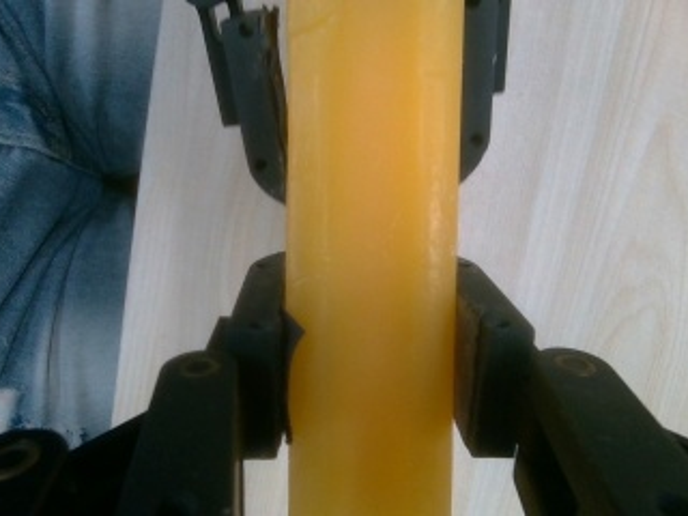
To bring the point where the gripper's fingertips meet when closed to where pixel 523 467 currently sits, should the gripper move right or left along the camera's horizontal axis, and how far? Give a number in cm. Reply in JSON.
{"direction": "right", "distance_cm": 2.5}

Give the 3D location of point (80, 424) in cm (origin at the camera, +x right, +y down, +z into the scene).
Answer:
(-16.2, 10.3, 27.8)

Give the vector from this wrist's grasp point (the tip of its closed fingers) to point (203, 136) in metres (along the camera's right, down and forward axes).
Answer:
(-0.070, -0.065, 0.108)

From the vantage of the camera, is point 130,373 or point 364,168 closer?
point 364,168

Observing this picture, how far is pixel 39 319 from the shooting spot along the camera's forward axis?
0.884ft

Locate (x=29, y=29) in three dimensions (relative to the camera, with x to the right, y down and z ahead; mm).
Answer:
(-176, -128, 250)

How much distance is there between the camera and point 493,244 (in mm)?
239

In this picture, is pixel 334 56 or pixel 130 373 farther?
pixel 130 373

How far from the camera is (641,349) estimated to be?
0.834 ft

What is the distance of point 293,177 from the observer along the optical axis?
77mm

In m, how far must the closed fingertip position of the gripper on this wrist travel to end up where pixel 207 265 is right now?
0.14

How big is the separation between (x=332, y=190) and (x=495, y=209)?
18.0cm

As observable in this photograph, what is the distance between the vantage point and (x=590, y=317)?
24.9cm

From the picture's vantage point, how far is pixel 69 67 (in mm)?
267

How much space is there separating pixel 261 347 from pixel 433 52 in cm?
5.3

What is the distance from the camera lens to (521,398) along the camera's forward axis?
2.92 inches

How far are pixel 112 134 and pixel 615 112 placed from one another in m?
0.29

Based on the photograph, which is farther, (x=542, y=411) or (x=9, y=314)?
(x=9, y=314)

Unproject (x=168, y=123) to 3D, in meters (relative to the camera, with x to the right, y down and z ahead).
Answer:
(-0.084, -0.064, 0.218)

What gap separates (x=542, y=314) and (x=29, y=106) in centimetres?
30.0

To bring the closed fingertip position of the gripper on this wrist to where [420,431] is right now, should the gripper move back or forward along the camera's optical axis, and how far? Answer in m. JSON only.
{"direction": "back", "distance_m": 0.034}

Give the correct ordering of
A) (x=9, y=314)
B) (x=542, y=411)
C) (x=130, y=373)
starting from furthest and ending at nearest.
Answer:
(x=9, y=314) > (x=130, y=373) > (x=542, y=411)

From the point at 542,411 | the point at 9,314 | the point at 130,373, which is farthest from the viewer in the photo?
the point at 9,314

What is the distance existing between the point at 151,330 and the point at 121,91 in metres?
0.15

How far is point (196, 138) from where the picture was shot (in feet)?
0.72

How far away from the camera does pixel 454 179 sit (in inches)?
3.11

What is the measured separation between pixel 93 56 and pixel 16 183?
0.291ft
